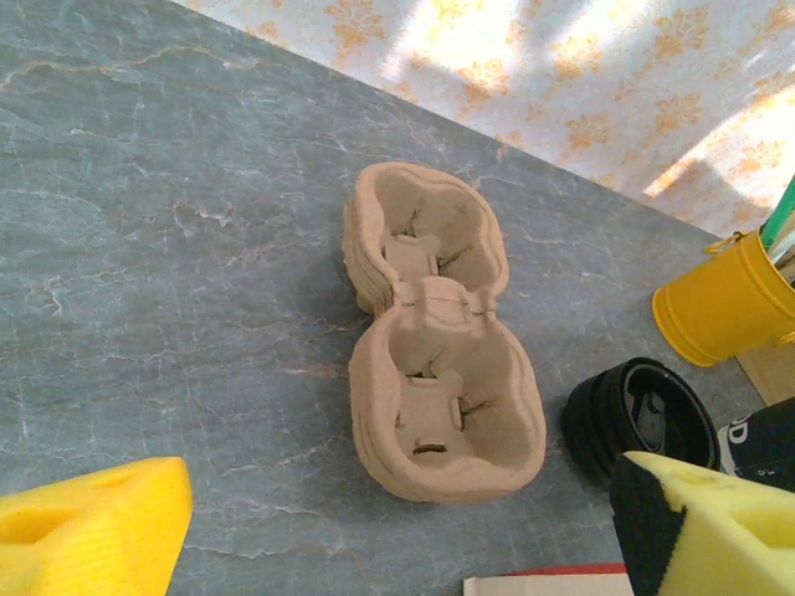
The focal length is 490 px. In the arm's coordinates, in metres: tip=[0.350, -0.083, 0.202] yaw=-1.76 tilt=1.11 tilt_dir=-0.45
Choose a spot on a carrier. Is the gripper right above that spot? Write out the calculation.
Carrier: at (435, 348)
Where the gripper would land: (222, 565)
Offset right in the image ≈ 0.092 m
Offset up in the image ≈ 0.114 m
Image right, in the arm's axes = (cos(yaw), sin(yaw)) = (cos(-1.76), sin(-1.76)) = (-0.188, -0.982)
Image up, in the arm's axes = (-sin(yaw), cos(yaw)) = (0.982, -0.188)
Move = offset right * image right + offset up * image up = 0.092 * (-0.188, -0.982) + 0.114 * (0.982, -0.188) = (0.095, -0.112) m
New position = tip + move = (0.350, -0.083) + (0.095, -0.112) = (0.445, -0.195) m
Distance to move = sqrt(0.095^2 + (-0.112)^2) = 0.147 m
Lined up (within 0.02 m)? 0.147 >= 0.02, so no
